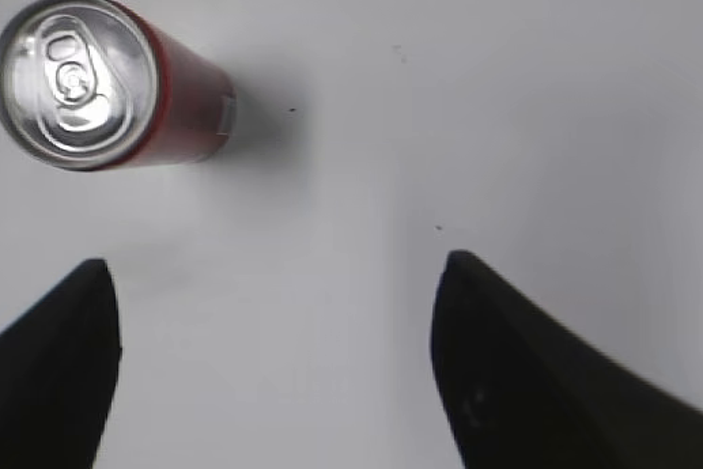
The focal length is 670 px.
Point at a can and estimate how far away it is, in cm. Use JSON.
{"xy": [95, 90], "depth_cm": 20.4}
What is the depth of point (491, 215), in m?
0.330
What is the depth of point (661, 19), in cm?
32.0
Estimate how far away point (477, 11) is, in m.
0.329
